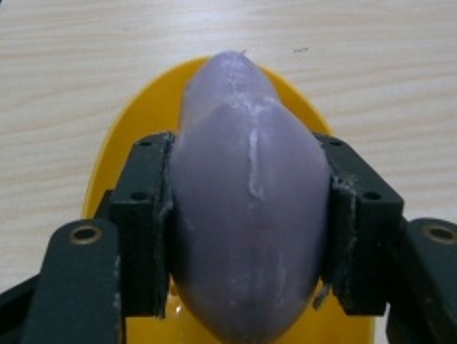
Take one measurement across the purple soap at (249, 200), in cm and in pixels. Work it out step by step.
Real span ≈ 2.9 cm
Edges: (175, 200), (327, 200)
Span in the image = 327 - 175 = 152 px
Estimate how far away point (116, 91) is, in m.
0.226
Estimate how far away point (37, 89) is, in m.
0.228
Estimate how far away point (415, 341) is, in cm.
6.5
